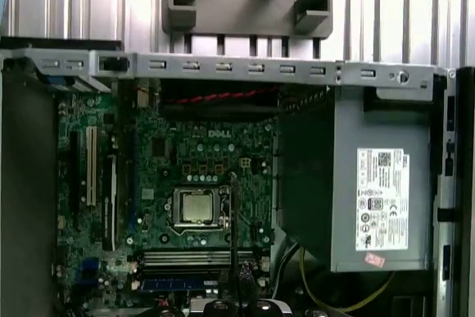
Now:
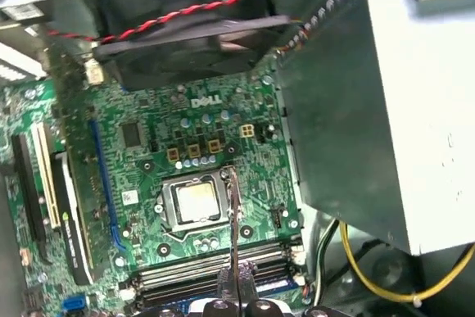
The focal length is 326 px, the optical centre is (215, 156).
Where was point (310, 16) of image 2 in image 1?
[304, 98]
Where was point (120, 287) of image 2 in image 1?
[128, 260]
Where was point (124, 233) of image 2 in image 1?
[139, 219]
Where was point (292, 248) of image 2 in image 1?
[261, 258]
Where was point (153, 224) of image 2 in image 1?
[160, 217]
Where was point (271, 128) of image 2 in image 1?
[263, 164]
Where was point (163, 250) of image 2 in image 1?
[164, 238]
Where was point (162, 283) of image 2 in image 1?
[158, 263]
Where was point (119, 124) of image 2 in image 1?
[151, 138]
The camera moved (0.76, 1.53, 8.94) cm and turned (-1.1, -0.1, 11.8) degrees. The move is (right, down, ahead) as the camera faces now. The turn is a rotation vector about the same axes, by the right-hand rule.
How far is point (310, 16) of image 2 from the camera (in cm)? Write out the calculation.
Match in image 1: (304, 98)
Lens distortion: small
Corrected for the turn = (304, 98) rotated by (1.1, 0.1, -11.8) degrees = (291, 74)
Shift in y = 74 - 16 = 58 px
Pixels from centre = 74 - 156 = -82 px
Depth = (focal length × move down - pixels from centre × move ahead) / shift = (326 × 1.53 - (-82) × 8.94) / 58 = (498.78 - (-733.08)) / 58 = 1231.86 / 58 = 21.2 cm
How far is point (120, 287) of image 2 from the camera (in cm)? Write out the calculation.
Match in image 1: (128, 260)
Lens distortion: small
Corrected for the turn = (128, 260) rotated by (1.1, 0.1, -11.8) degrees = (151, 269)
Shift in x = 151 - 120 = 31 px
Pixels from centre = 151 - 215 = -64 px
Depth = (focal length × move right - pixels from centre × move ahead) / shift = (326 × 0.76 - (-64) × 8.94) / 31 = (247.76 - (-572.16)) / 31 = 819.92 / 31 = 26.4 cm
